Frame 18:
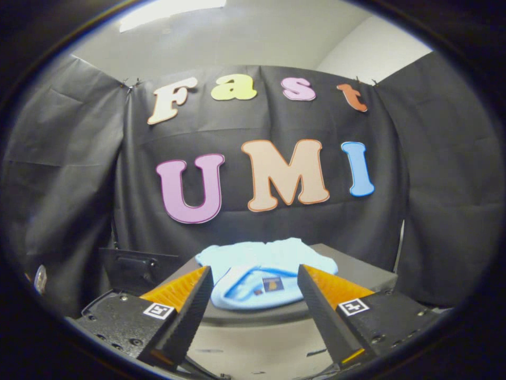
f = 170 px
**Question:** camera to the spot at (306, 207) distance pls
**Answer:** 63.5 centimetres

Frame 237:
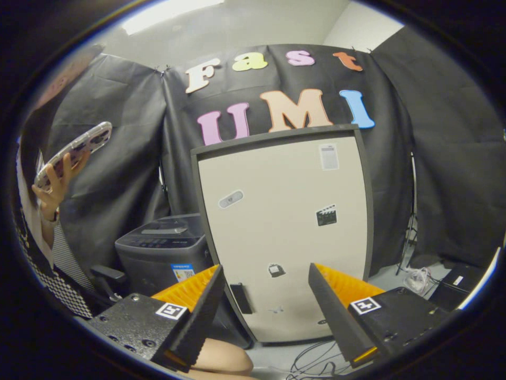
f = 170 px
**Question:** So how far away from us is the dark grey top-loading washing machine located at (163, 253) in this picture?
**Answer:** 35.8 centimetres

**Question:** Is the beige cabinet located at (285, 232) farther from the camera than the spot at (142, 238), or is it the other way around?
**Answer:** the spot at (142, 238)

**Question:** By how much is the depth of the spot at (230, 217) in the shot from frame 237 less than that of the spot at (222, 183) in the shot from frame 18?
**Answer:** 35.4 centimetres

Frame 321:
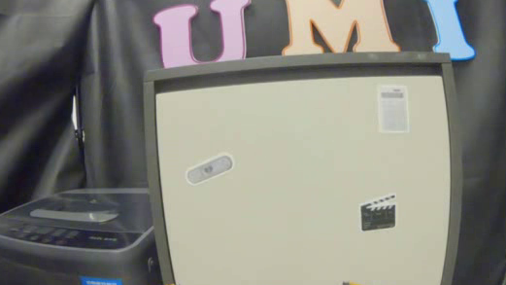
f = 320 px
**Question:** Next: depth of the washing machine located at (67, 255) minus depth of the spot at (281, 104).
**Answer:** 6.2 centimetres

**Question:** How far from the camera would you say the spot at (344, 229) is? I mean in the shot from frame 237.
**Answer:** 25.6 centimetres

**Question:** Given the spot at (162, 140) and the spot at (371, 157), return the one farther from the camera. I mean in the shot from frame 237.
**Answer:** the spot at (162, 140)

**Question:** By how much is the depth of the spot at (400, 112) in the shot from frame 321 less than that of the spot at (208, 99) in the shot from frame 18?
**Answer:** 41.7 centimetres

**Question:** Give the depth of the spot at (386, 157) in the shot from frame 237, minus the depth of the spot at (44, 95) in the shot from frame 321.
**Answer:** -13.5 centimetres

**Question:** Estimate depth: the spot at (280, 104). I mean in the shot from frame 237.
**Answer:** 77.9 centimetres

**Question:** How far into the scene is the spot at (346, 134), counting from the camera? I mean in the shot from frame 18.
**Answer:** 68.2 centimetres

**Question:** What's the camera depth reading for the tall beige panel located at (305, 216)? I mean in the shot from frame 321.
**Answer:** 28.1 centimetres

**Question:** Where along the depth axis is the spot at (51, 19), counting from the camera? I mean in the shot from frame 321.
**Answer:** 81.9 centimetres

